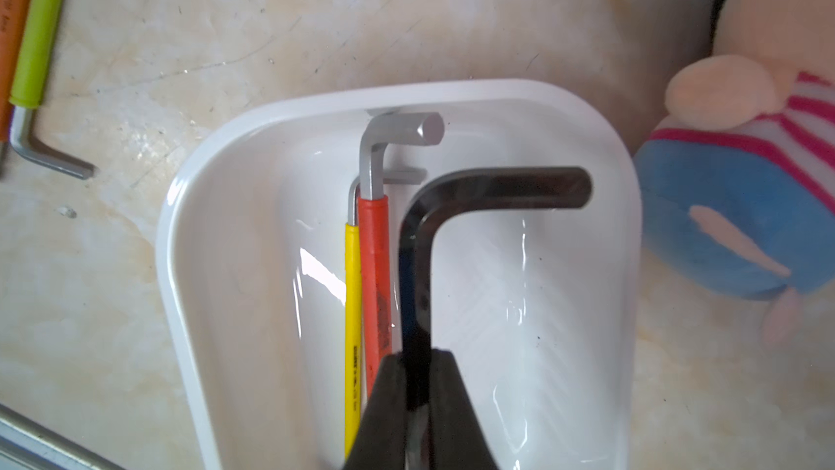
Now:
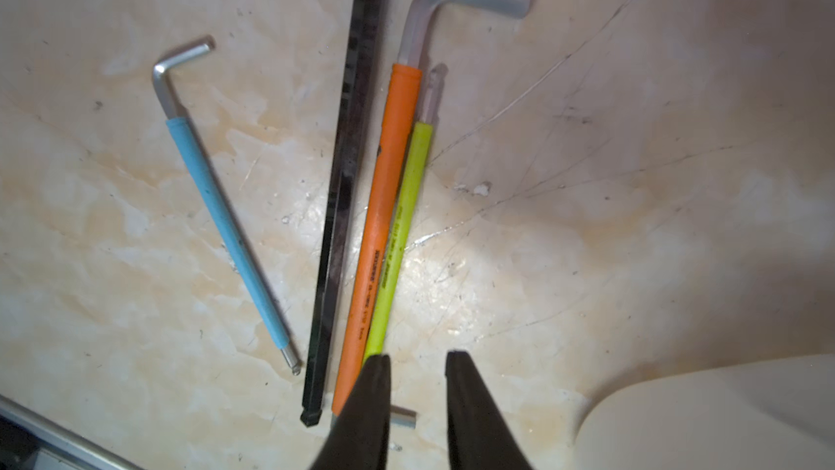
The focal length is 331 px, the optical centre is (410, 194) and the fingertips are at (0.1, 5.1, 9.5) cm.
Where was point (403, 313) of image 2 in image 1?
[77, 31]
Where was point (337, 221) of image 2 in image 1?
out of view
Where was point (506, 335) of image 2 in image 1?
[194, 75]
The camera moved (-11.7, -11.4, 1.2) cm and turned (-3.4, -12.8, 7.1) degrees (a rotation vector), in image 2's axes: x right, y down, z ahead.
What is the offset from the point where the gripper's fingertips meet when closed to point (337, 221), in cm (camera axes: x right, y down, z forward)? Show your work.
In image 1: out of view, so can't triangulate
Depth ≈ 14.4 cm
Right of the camera = (x − centre x) × depth / focal length = (337 − 410) × 14.4 / 331 = -3.2 cm
Down from the camera = (y − centre y) × depth / focal length = (221 − 194) × 14.4 / 331 = 1.2 cm
Offset = (right, down, depth) − fingertips = (-3.2, 1.2, 14.4) − (0.1, 5.1, 9.5) = (-3.3, -3.9, 4.9) cm
Between the fingers? no
